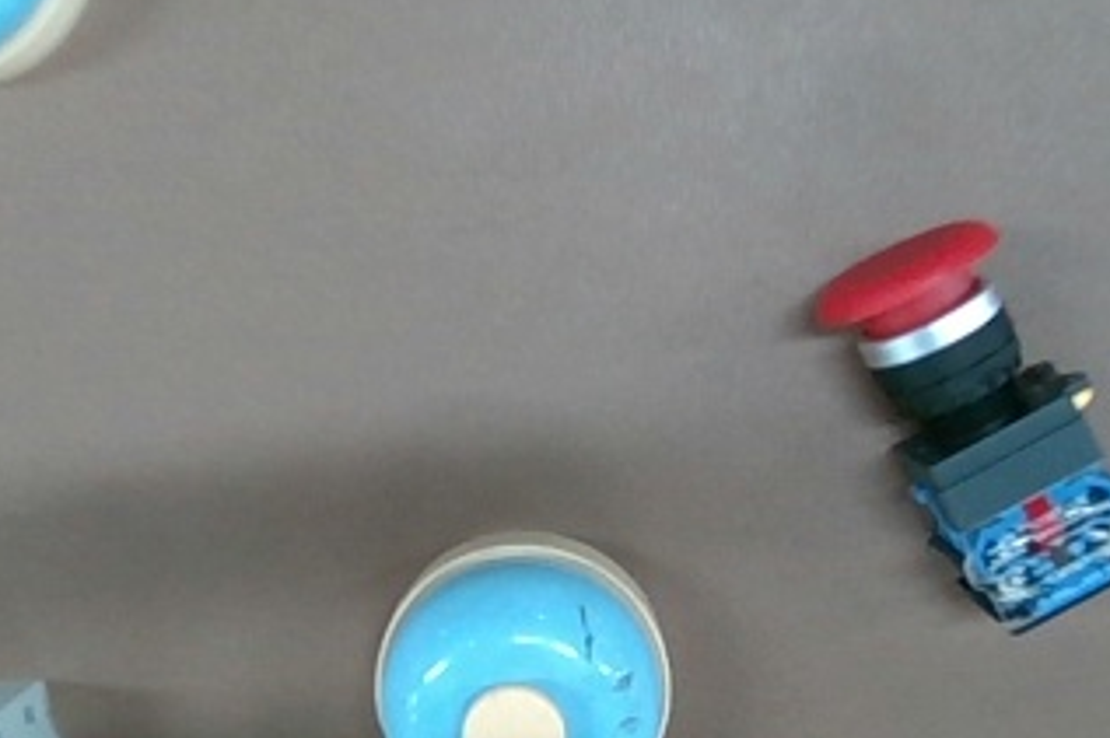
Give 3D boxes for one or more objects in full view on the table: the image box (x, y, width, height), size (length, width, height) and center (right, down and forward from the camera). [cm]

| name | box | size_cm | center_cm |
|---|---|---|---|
| red emergency stop button | [816, 220, 182, 123] | [3.5, 1.5, 3.5] | [7.0, -1.7, 27.6] |

